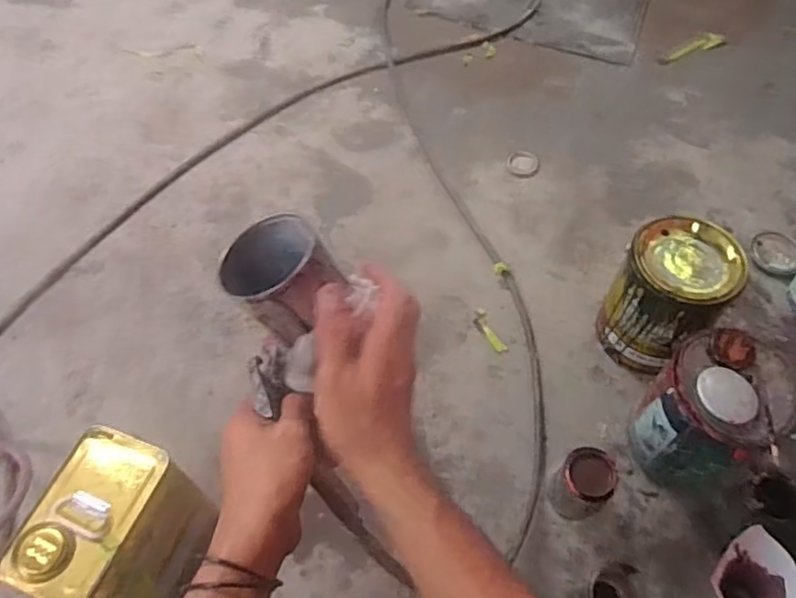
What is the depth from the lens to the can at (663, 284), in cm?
98.7
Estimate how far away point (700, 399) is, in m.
0.815
